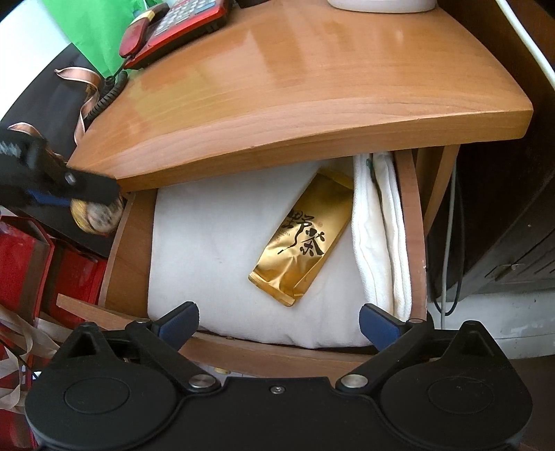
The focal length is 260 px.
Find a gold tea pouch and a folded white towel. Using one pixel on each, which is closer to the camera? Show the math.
Gold tea pouch: at (305, 239), depth ≈ 24.3 cm
Folded white towel: at (377, 236), depth ≈ 17.7 cm
Comparison: 17.7 < 24.3
Closer: folded white towel
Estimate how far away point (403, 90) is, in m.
0.112
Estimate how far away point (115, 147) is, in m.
0.190
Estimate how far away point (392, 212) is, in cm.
17.7
